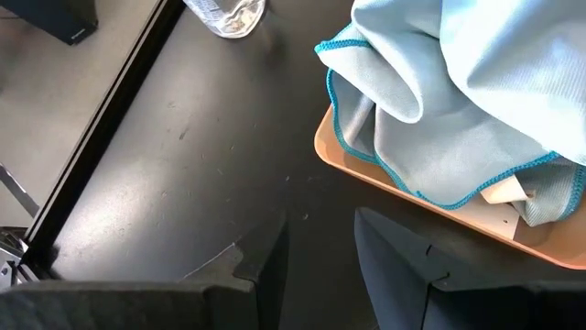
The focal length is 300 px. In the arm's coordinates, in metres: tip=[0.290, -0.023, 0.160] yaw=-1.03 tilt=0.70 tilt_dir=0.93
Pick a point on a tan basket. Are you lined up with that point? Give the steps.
Tan basket: pixel (552, 241)
Spot straight below the gripper: (365, 239)
Gap right in the picture ≈ 0.117 m
Gap up in the picture ≈ -0.006 m
Picture right, in the arm's axes = (cos(yaw), sin(yaw)) = (cos(-1.03), sin(-1.03)) = (0.515, -0.857)
Picture up, in the arm's axes = (-sin(yaw), cos(yaw)) = (0.857, 0.515)
Move = gap right · picture right + gap up · picture up = 0.117 · (0.515, -0.857) + (-0.006) · (0.857, 0.515) = (0.055, -0.103) m
New position = tip + move = (0.290, -0.023) + (0.055, -0.103) = (0.345, -0.126) m
Length of the move = √(0.055² + (-0.103)²) = 0.117 m
Lined up (within 0.02 m)? 0.117 ≥ 0.02, so no
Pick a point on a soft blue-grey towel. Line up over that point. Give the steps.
Soft blue-grey towel: pixel (434, 119)
Spot straight below the gripper: (365, 239)
Gap right in the picture ≈ 0.055 m
Gap up in the picture ≈ 0.067 m
Picture right, in the arm's axes = (cos(yaw), sin(yaw)) = (cos(-1.03), sin(-1.03)) = (0.515, -0.857)
Picture up, in the arm's axes = (-sin(yaw), cos(yaw)) = (0.857, 0.515)
Move = gap right · picture right + gap up · picture up = 0.055 · (0.515, -0.857) + 0.067 · (0.857, 0.515) = (0.086, -0.013) m
New position = tip + move = (0.290, -0.023) + (0.086, -0.013) = (0.376, -0.036) m
Length of the move = √(0.086² + (-0.013)²) = 0.087 m
Already lined up (within 0.02 m)? 0.087 ≥ 0.02, so no
